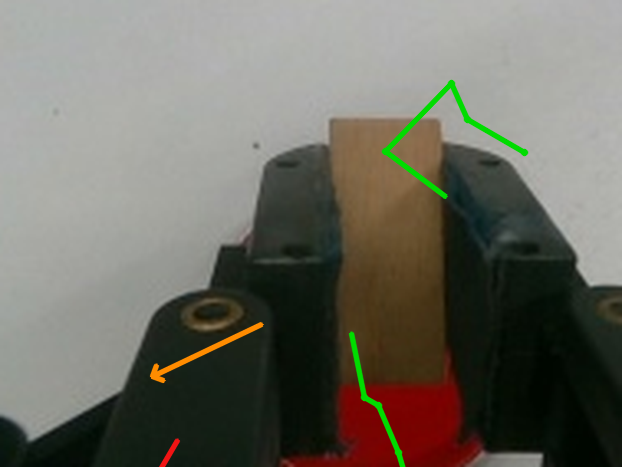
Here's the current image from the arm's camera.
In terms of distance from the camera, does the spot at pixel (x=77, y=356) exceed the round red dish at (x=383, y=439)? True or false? True
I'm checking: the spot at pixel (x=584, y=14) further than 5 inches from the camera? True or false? True
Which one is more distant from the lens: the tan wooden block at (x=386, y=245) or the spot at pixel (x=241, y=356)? The tan wooden block at (x=386, y=245)
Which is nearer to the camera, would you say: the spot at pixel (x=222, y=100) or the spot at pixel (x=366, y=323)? The spot at pixel (x=366, y=323)
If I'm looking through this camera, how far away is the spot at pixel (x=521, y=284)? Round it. 3 inches
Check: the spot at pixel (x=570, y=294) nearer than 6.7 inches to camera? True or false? True
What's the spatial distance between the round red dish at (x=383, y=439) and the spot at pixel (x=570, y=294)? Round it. 4 inches
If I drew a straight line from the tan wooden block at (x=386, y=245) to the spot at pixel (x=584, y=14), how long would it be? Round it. 5 inches
